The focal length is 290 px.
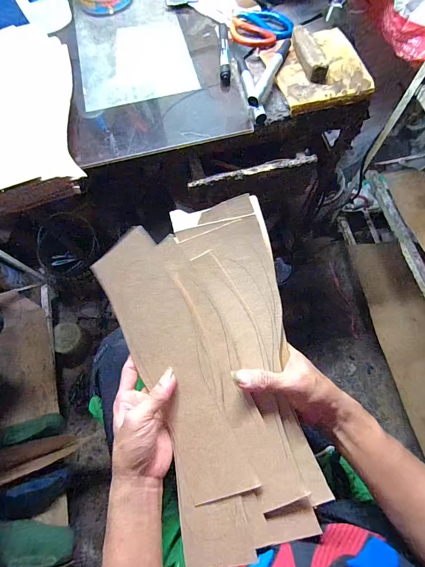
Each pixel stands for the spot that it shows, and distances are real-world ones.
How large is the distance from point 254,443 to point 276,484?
43mm

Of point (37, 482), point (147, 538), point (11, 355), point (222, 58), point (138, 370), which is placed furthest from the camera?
point (11, 355)

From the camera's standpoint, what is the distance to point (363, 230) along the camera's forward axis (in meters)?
0.970

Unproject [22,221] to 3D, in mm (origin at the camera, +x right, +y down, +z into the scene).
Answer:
(-553, -181, 833)

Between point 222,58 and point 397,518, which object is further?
point 222,58

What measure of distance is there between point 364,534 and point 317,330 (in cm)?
66.8

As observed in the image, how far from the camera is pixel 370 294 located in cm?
82.3

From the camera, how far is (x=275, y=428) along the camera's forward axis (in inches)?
12.68

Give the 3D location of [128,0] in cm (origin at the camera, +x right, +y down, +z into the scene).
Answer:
(-15.9, -53.7, 54.5)

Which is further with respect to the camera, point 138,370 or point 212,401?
point 138,370

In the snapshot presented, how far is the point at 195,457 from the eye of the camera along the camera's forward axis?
1.121ft

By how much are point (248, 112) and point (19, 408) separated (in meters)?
0.856

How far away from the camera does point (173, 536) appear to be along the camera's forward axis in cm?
35.4

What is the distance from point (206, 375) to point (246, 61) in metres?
0.507

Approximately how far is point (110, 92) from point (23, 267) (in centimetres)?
57.0

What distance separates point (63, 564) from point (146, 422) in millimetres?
562

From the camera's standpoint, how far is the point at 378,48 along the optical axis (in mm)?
714

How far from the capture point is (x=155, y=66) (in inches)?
19.24

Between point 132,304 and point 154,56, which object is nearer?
point 132,304

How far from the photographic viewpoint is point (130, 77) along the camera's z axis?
48.0 cm

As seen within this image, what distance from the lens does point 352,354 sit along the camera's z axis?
893 millimetres

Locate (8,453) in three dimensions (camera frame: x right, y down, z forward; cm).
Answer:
(-43.8, 36.6, 61.7)

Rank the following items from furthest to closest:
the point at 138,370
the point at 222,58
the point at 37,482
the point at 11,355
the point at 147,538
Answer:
the point at 11,355
the point at 37,482
the point at 222,58
the point at 138,370
the point at 147,538
